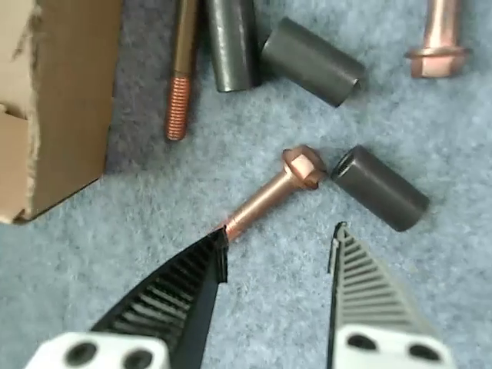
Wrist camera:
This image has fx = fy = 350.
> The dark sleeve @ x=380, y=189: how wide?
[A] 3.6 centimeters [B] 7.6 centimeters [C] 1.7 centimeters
[C]
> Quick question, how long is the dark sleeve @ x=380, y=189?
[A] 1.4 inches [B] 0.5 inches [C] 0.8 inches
[A]
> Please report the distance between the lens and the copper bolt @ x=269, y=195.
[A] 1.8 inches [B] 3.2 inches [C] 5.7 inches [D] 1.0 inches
[C]
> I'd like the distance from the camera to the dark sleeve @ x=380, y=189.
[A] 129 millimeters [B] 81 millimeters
[A]
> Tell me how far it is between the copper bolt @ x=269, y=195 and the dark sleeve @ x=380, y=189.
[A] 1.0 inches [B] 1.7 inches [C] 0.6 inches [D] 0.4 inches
[B]
